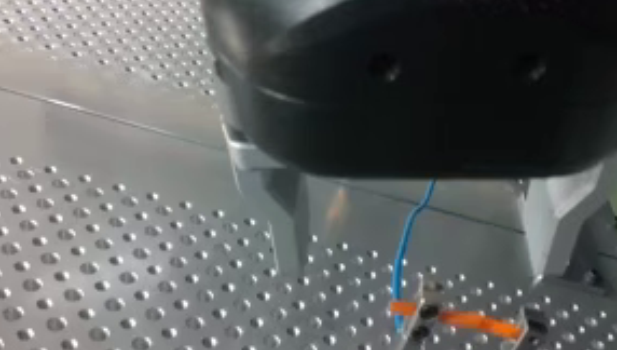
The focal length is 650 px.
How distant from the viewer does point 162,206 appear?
407 millimetres

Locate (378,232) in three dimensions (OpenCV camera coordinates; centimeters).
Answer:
(4.7, 3.8, 43.4)

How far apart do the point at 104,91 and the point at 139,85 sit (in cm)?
2.8

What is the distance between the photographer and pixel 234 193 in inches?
16.99

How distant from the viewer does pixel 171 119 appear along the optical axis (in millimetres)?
484

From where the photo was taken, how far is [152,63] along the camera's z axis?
1.770 ft

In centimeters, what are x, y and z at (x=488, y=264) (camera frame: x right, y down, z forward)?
(12.2, 6.0, 43.2)

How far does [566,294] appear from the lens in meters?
0.425

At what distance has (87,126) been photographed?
45.4 centimetres

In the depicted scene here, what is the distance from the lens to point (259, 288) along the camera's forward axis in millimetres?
368

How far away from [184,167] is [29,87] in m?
0.125

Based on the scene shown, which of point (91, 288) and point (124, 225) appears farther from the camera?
point (124, 225)

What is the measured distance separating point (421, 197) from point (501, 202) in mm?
70

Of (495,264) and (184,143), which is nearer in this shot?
(495,264)

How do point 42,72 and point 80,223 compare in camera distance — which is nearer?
point 80,223

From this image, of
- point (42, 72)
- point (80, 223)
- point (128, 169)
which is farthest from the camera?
point (42, 72)

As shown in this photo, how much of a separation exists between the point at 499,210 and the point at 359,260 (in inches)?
5.60

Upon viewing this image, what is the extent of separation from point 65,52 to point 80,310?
257mm

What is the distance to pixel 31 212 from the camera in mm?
378

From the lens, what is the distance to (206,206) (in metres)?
0.416

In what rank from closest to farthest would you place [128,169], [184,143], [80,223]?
[80,223] < [128,169] < [184,143]

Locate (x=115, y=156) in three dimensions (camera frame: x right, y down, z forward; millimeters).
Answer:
(-122, -11, 434)

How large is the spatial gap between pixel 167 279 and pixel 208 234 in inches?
1.86
